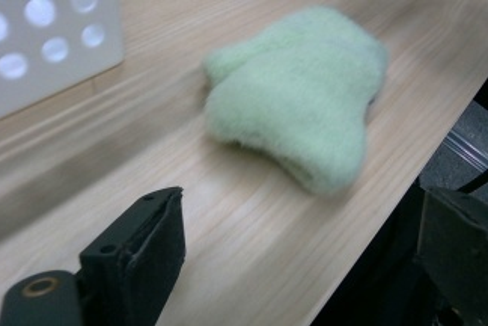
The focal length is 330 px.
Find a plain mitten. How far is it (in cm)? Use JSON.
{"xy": [297, 91], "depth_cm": 13.1}
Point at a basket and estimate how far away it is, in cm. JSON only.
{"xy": [26, 53], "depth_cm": 11.1}
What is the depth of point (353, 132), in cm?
13.5
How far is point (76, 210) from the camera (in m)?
0.114
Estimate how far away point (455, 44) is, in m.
0.231
